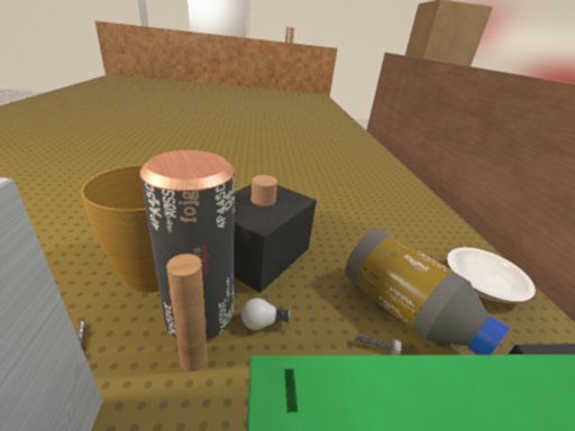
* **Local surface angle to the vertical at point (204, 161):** 90°
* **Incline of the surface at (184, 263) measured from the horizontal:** 0°
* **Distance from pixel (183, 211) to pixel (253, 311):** 10 cm
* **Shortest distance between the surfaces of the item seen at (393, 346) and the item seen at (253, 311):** 5 cm
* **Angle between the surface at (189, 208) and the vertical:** 0°
